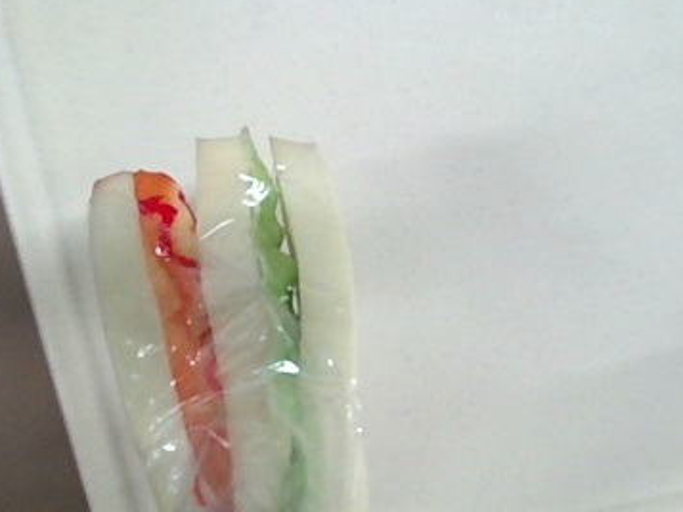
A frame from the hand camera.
Input: Give the pixel coordinates of the sandwich.
Output: 236,363
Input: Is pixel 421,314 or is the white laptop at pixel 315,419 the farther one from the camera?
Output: not in view
Input: Along the viewing direction, how far away is pixel 613,42?
Output: 26.2 cm
Input: Determine the distance from pixel 546,197 to pixel 247,75.
Output: 11.5 cm
